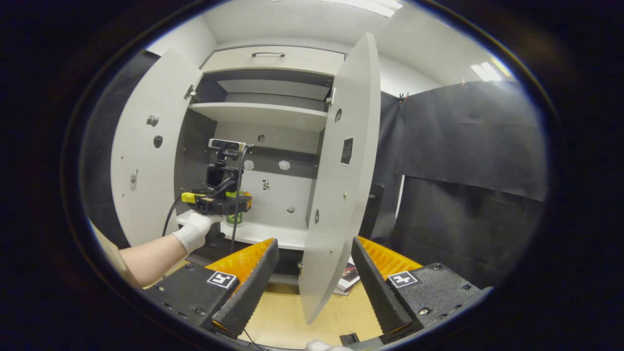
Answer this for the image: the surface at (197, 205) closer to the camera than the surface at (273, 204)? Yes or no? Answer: Yes.
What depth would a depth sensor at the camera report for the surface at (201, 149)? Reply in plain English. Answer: Close to 21.0 in.
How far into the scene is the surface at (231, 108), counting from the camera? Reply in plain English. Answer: Approximately 16.1 in.
